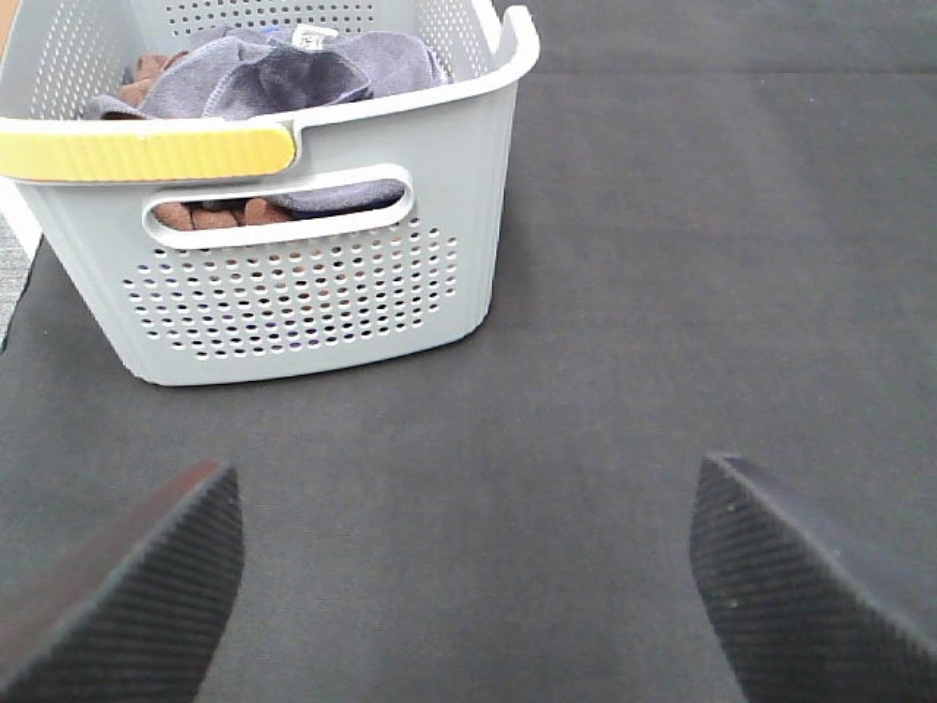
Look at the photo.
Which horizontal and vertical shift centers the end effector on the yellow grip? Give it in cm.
Left by 12.7 centimeters; up by 3.2 centimeters
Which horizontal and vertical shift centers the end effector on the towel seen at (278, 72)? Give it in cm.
Left by 11.7 centimeters; up by 5.5 centimeters
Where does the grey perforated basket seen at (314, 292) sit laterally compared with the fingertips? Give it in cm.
Left by 7.6 centimeters
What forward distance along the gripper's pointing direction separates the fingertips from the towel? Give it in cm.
40.5 centimeters
